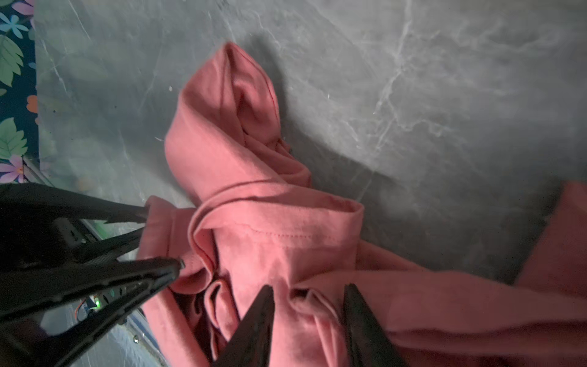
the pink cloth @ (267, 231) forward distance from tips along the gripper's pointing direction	2.5 cm
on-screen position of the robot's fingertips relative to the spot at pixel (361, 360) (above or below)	above
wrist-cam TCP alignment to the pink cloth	1.9 cm left, 1.4 cm up
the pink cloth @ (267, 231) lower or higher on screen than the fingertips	higher
